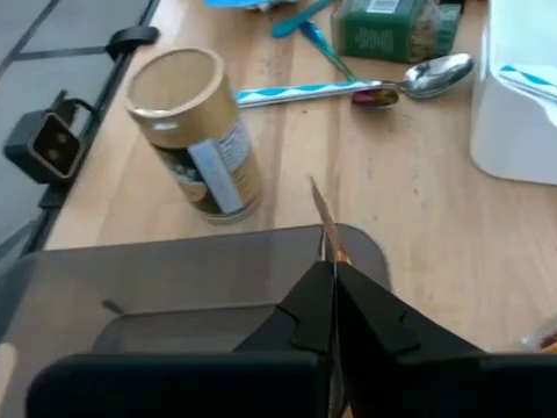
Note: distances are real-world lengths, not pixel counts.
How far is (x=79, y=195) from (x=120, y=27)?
2138mm

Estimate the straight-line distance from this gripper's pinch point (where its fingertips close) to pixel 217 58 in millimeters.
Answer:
148

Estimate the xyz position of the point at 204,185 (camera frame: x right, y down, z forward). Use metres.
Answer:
(-0.046, -0.015, 0.238)

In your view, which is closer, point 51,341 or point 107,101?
point 51,341

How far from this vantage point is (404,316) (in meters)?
0.07

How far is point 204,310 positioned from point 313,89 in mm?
205

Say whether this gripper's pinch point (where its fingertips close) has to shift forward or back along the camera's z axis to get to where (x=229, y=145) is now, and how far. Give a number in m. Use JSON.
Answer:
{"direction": "forward", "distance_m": 0.114}

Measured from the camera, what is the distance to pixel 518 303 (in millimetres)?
212

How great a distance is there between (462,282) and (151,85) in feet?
0.71

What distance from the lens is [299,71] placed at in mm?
360

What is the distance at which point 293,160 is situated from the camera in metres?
0.30

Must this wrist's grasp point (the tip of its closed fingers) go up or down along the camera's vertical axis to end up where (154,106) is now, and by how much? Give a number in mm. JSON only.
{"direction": "up", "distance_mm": 74}

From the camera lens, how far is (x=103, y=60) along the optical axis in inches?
76.08

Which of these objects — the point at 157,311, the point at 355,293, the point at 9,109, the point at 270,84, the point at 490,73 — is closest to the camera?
the point at 355,293

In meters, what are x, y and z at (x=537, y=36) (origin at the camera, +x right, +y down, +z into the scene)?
(0.205, -0.136, 0.288)

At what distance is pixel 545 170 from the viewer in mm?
237

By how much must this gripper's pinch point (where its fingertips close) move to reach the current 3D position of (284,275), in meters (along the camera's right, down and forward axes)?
(-0.010, 0.025, 0.139)

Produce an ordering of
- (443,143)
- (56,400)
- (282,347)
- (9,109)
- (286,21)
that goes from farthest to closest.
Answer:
(9,109), (286,21), (443,143), (282,347), (56,400)

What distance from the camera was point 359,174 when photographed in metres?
0.28

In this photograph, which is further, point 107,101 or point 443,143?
point 107,101

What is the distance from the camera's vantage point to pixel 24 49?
213.1 centimetres

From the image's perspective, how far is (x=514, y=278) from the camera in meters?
0.22

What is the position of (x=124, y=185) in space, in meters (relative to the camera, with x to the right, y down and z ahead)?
(-0.128, -0.020, 0.318)

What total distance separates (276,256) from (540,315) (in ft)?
0.53

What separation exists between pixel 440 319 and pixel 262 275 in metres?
0.11

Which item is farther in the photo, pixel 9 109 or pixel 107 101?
pixel 9 109

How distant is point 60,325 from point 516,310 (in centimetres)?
26.6
